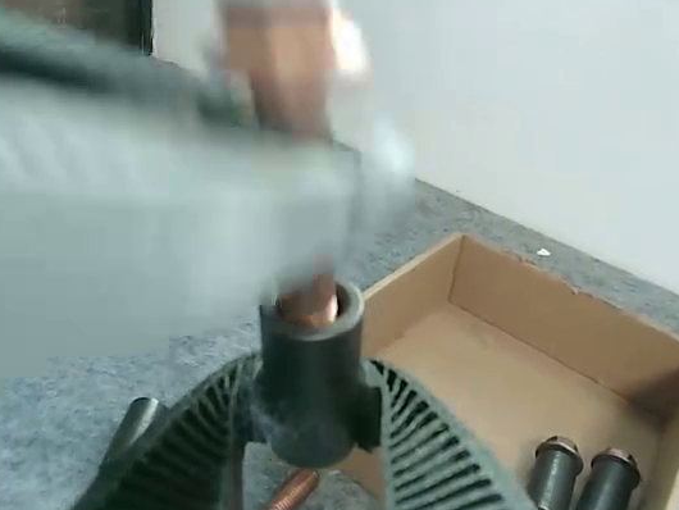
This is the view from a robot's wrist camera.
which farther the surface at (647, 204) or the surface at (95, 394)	The surface at (647, 204)
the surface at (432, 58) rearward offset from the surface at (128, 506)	41.3 centimetres
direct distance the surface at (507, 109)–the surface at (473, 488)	42.7 centimetres
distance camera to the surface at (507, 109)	46.5 centimetres
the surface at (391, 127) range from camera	54.3 centimetres
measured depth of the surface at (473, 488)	8.4 centimetres
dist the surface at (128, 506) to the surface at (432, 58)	47.2 centimetres
